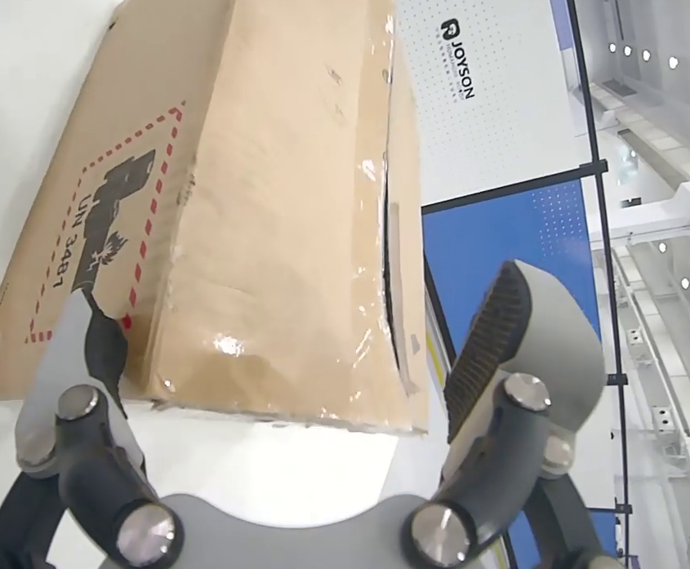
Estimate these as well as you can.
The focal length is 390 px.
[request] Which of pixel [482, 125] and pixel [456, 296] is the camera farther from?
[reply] Pixel [456, 296].
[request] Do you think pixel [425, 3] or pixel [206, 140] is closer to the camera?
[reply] Pixel [206, 140].
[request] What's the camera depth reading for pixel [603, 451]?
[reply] 3.04 m.
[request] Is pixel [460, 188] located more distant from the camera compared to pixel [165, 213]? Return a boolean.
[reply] True
